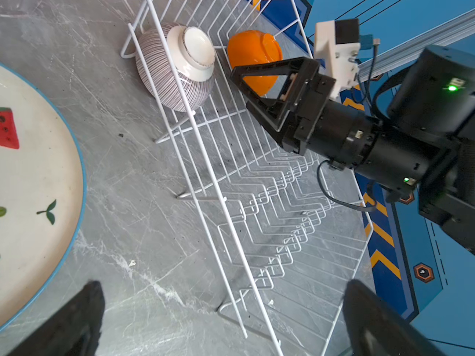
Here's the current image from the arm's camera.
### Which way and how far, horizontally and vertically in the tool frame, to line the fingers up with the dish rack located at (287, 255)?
right: 11.8 cm / down: 27.6 cm

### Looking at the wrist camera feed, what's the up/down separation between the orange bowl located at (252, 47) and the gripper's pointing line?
up: 5.2 cm

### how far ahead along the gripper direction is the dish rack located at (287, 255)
26.9 cm

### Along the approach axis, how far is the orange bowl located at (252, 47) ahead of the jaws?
38.5 cm

